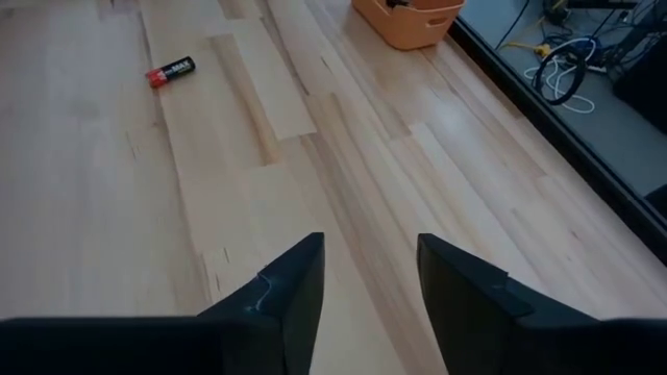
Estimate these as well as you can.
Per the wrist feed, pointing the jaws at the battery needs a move up.
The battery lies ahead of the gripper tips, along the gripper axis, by 269 millimetres.
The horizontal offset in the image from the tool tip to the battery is 169 millimetres left.
